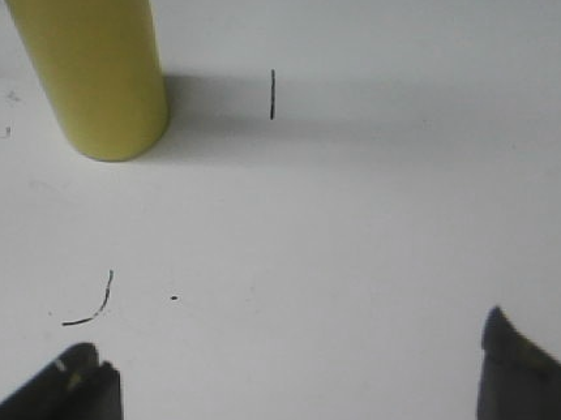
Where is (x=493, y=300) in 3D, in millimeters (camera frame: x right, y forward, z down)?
(115, 349, 49)

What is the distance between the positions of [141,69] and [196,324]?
13.3 cm

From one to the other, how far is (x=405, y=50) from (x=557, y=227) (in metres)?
0.151

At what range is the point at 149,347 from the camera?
326 mm

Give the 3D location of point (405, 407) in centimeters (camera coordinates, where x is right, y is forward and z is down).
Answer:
(6.2, 31.9, 9.8)

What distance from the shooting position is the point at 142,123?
357mm

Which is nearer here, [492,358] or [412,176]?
[492,358]

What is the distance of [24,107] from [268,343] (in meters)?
0.205

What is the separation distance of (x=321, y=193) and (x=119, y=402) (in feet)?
0.875

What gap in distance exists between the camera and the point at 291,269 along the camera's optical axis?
35.1 centimetres

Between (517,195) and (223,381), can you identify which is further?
(517,195)

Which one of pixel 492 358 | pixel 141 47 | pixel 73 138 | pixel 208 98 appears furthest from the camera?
pixel 208 98

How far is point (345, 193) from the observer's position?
0.376m

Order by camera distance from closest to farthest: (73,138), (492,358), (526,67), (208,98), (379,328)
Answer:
1. (492,358)
2. (379,328)
3. (73,138)
4. (208,98)
5. (526,67)

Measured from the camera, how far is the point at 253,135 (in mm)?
391

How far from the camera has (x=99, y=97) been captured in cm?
32.3

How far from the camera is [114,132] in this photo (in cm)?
35.1

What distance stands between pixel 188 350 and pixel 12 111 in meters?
0.182

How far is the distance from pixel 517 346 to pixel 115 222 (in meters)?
0.285

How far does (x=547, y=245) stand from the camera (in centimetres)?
36.6

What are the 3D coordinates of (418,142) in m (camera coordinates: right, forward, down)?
(0.085, 0.395, -0.041)

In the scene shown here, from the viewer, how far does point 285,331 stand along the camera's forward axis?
33.4 centimetres

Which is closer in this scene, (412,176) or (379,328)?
(379,328)
